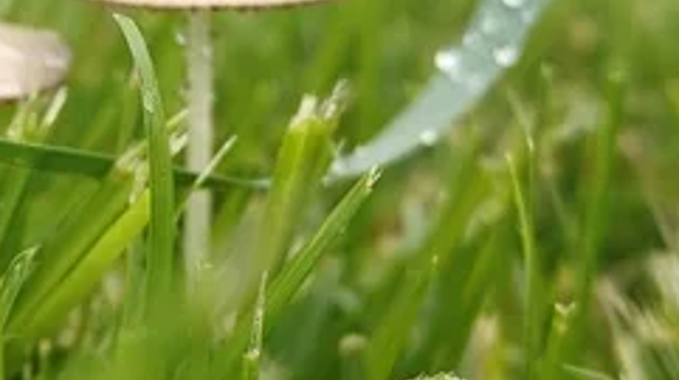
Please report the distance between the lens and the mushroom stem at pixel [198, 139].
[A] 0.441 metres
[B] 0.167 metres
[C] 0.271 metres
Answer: B
